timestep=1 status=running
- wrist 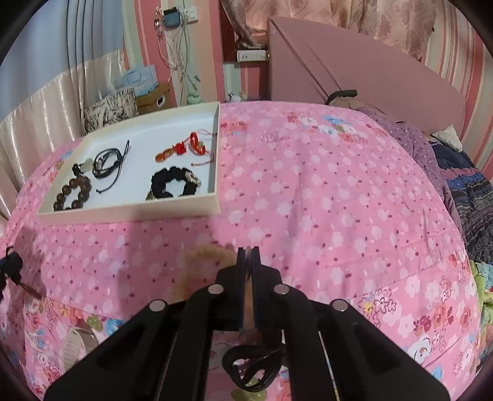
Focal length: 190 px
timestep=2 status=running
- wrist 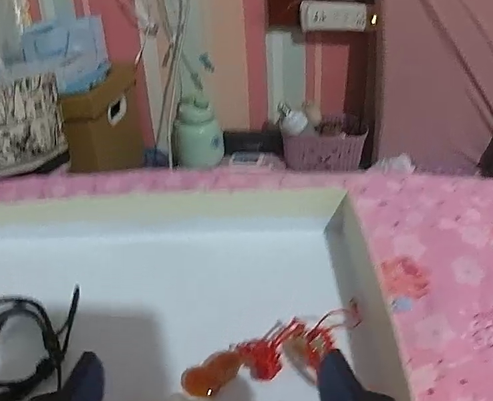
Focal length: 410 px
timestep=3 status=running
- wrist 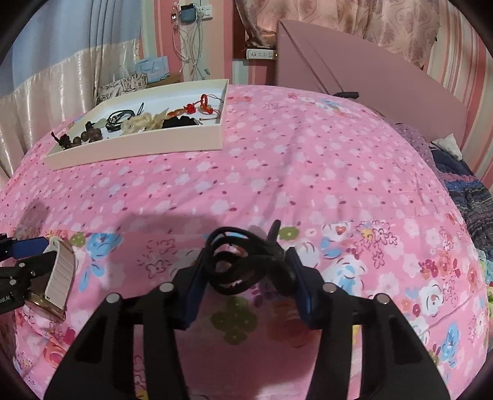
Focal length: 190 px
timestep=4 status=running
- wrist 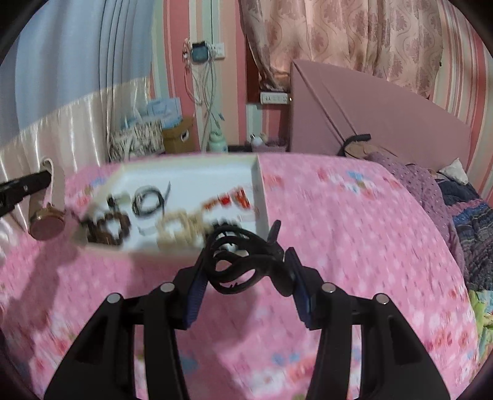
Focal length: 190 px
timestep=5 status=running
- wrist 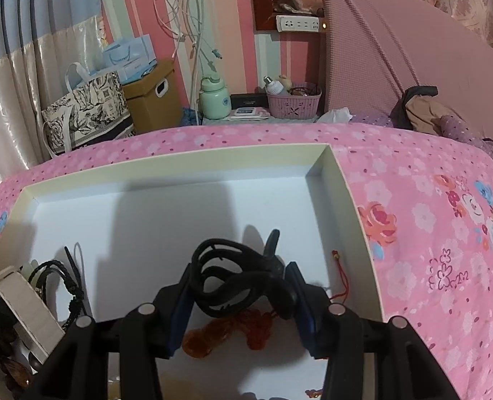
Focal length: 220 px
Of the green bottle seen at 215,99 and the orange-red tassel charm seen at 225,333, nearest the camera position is the orange-red tassel charm.
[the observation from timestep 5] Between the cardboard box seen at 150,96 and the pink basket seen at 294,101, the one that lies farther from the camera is the pink basket.
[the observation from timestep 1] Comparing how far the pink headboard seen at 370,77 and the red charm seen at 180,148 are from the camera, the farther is the pink headboard.
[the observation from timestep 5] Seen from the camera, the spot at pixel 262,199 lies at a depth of 6.5 in.
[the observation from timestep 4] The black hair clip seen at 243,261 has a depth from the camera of 3.7 in.
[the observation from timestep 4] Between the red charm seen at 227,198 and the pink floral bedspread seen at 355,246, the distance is 8.6 in.
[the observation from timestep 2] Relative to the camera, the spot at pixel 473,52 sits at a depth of 29.8 in.
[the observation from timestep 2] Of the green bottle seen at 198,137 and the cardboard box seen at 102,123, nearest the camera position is the cardboard box.
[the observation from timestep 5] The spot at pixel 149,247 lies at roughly 5.7 in from the camera.
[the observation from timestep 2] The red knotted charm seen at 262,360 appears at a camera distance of 7.7 in.
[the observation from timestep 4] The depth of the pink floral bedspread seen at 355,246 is 9.4 in.
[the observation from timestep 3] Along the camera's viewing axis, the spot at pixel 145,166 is 7.8 in out.
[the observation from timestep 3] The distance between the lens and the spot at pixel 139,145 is 7.8 in.
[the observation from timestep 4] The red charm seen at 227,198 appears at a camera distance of 12.6 in.
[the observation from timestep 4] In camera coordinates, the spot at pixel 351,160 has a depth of 17.7 in.
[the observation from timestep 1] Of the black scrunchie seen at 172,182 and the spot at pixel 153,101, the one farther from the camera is the spot at pixel 153,101.
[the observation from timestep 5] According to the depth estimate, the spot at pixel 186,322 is 3.3 in from the camera.
